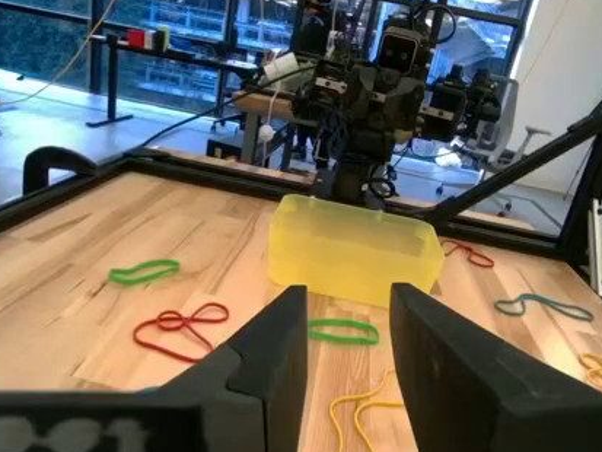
distance pixel 153,126 to pixel 563,426 (mm): 4525
distance camera to pixel 325,91 (mm): 588
farther from lens, pixel 174,235 or pixel 563,426: pixel 174,235
measured depth of pixel 303,255 (mm): 494
